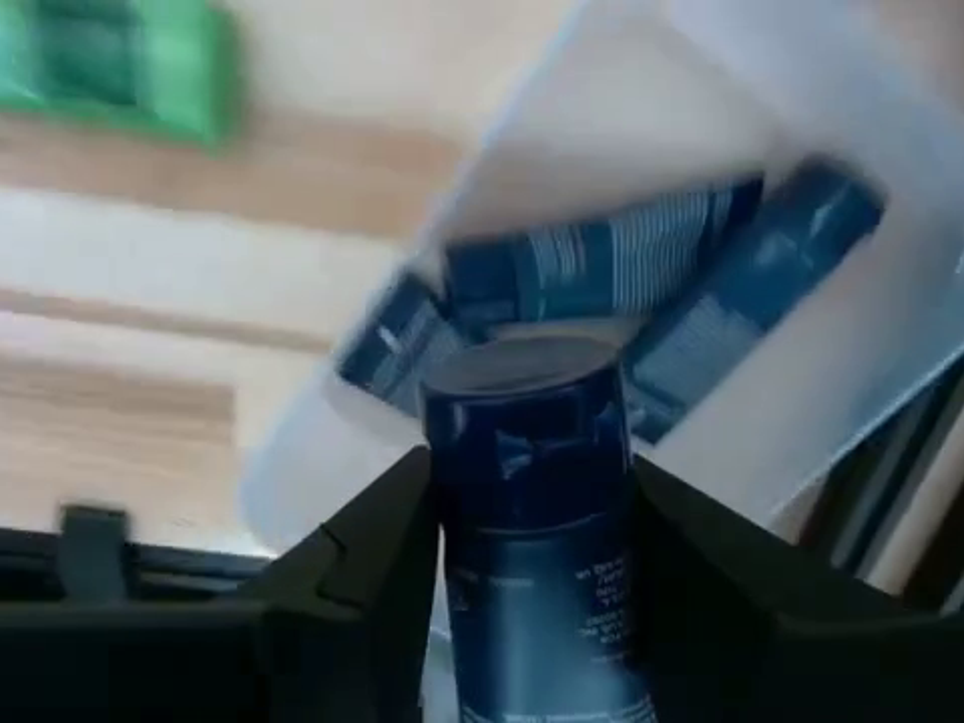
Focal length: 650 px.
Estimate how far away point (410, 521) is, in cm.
7.6
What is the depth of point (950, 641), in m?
0.039
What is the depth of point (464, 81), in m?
0.188
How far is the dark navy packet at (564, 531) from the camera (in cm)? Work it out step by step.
Physical size: about 2.5 cm
Opposite edges: (447, 542), (633, 525)
Size in pixels = sqrt((633 - 447)^2 + (542 - 525)^2) = 187 px
Depth = focal length * physical size / size in pixels = 650 * 2.5 / 187 = 8.7 cm
